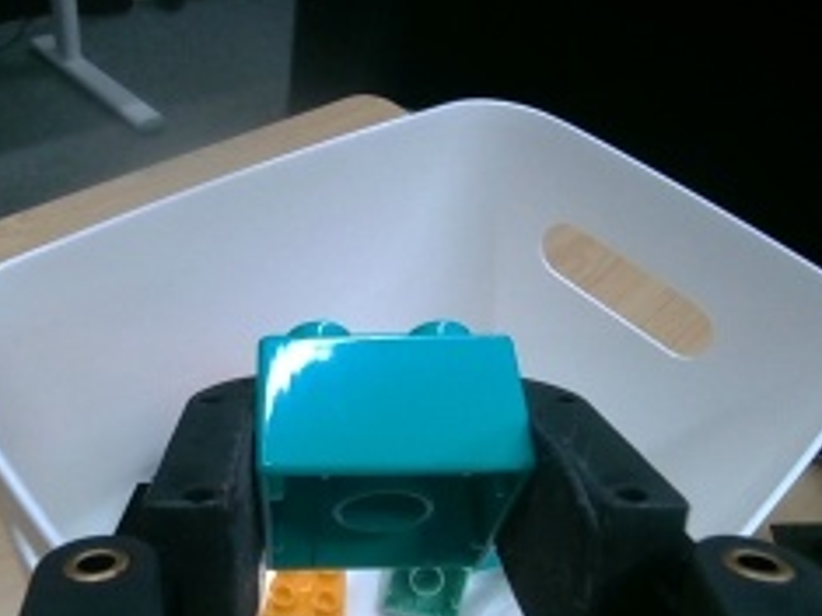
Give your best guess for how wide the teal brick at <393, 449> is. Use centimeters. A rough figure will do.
~3 cm.
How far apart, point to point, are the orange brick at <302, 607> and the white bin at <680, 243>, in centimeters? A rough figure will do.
~20 cm.
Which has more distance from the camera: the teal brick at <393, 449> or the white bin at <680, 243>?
The white bin.
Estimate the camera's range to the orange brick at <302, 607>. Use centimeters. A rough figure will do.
~29 cm.
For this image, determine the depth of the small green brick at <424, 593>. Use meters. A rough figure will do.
~0.30 m.
